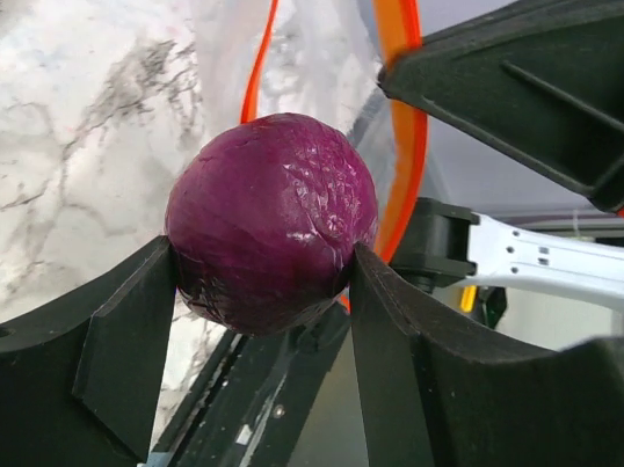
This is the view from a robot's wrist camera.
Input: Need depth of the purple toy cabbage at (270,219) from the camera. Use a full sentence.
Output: The purple toy cabbage at (270,219) sits 4.9 inches from the camera.
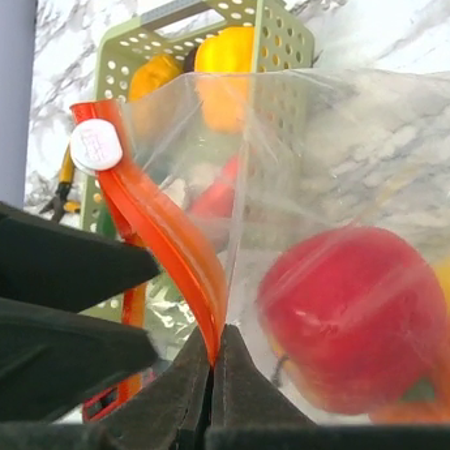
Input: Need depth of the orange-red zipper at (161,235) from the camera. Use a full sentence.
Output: The orange-red zipper at (161,235) sits 5.1 inches from the camera.
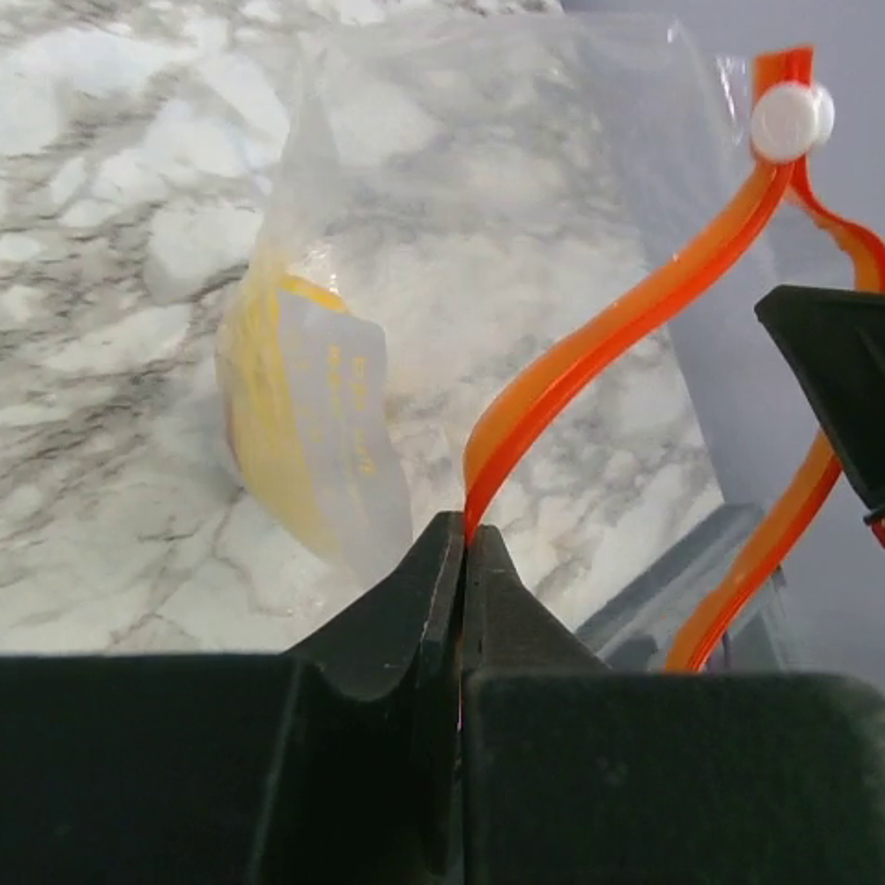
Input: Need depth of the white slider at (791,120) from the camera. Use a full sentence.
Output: The white slider at (791,120) sits 5.8 inches from the camera.
